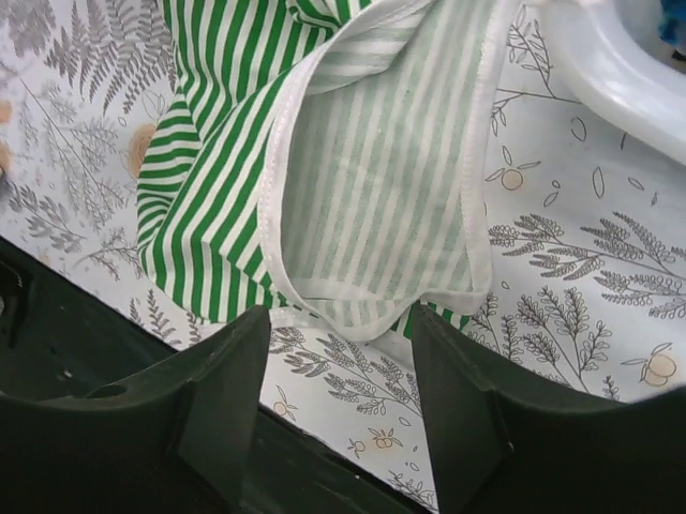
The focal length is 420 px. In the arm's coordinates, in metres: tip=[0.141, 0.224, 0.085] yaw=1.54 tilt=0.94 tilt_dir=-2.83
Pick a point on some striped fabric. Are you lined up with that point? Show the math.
Striped fabric: pixel (375, 235)
Where the gripper would land if it went straight down: (400, 298)
Gap right in the image ≈ -0.014 m
Gap up in the image ≈ 0.033 m
Image right, in the arm's axes = (cos(yaw), sin(yaw)) = (cos(1.54), sin(1.54)) = (0.031, 1.000)
Image up, in the arm's axes = (-sin(yaw), cos(yaw)) = (-1.000, 0.031)
Move = gap right × image right + gap up × image up = -0.014 × (0.031, 1.000) + 0.033 × (-1.000, 0.031) = (-0.033, -0.013) m
Goal = tip + move = (0.141, 0.224) + (-0.033, -0.013) = (0.108, 0.211) m
Length of the move = √((-0.033)² + (-0.013)²) = 0.035 m
Lined up (within 0.02 m)? 0.035 ≥ 0.02, so no
